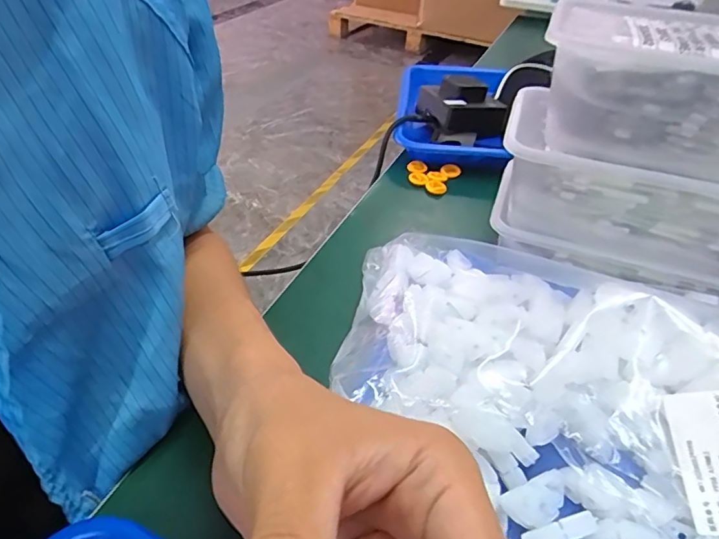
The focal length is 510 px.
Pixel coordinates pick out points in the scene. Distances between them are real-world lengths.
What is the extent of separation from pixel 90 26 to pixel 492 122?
45.0cm

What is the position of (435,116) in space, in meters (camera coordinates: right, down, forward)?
(0.081, -0.165, 0.549)

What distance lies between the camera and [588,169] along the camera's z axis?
297 mm

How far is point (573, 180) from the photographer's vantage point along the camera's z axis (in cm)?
30.4

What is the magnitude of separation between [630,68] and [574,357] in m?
0.151

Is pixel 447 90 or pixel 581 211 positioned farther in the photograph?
pixel 447 90

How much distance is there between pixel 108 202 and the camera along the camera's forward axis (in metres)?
0.214

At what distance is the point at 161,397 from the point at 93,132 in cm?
13.1

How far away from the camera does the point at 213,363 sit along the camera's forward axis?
22.4 cm

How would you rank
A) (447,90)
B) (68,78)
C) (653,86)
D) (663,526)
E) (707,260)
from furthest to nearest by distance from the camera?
(447,90), (707,260), (653,86), (663,526), (68,78)

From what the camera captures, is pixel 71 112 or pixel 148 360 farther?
pixel 148 360

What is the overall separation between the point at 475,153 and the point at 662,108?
0.236 metres

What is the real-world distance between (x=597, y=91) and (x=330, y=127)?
1905 millimetres

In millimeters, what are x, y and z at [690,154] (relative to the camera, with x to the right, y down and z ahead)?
(176, -62, 278)

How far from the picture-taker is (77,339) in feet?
0.736

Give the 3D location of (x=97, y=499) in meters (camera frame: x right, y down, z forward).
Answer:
(-0.134, 0.117, 0.254)

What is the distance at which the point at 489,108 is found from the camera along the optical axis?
0.561 meters

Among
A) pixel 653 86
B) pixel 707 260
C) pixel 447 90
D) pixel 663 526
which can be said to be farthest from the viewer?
pixel 447 90

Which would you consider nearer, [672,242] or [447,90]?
[672,242]

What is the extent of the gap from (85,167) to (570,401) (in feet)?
0.853

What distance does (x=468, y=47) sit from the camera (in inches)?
90.90

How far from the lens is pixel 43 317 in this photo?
206 mm

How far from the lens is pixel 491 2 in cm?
222.5
